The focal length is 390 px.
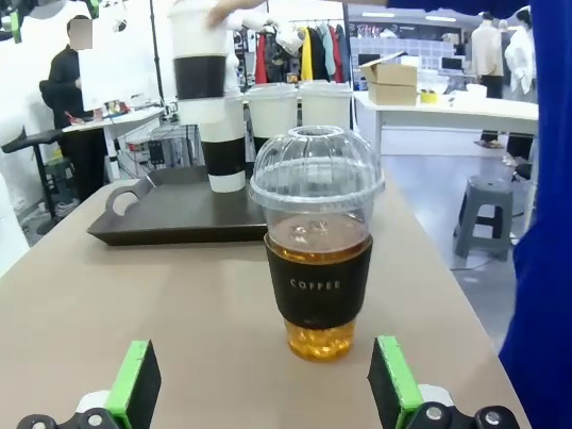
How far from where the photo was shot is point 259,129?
0.621 meters

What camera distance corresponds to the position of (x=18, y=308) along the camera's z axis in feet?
1.236

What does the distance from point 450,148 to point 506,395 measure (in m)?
4.323

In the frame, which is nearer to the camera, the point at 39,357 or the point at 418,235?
the point at 39,357

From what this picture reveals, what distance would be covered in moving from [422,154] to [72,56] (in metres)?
3.478

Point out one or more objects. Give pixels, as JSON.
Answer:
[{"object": "clear cup", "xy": [319, 251]}]

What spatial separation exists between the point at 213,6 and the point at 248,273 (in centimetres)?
33.4

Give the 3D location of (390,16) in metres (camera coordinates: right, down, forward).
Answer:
(1.420, -2.669, 4.618)

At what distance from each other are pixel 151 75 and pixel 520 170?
8.330ft

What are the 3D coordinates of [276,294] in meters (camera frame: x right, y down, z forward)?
(-0.007, 0.060, 0.287)

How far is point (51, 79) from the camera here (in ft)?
8.049

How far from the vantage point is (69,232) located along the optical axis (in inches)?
22.39

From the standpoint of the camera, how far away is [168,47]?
2368mm

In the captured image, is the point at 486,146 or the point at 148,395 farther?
the point at 486,146

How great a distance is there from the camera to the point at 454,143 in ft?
13.958

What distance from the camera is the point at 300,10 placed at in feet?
14.059

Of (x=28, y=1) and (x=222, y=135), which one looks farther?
(x=222, y=135)

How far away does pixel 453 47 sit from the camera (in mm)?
4608
